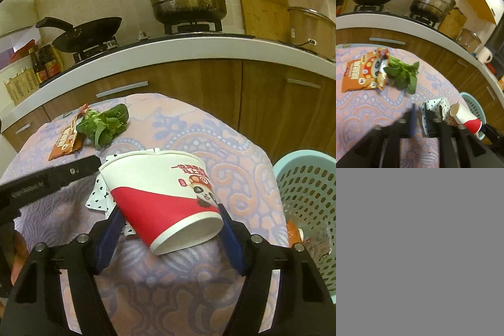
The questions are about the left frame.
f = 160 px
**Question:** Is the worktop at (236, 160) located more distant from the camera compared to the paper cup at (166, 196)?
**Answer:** yes

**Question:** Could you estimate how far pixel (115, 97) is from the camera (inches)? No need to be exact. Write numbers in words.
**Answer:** fifteen inches

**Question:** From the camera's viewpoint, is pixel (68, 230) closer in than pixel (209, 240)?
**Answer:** no

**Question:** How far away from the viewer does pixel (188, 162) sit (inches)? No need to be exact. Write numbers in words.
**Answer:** four inches

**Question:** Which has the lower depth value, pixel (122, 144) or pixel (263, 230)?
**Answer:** pixel (263, 230)

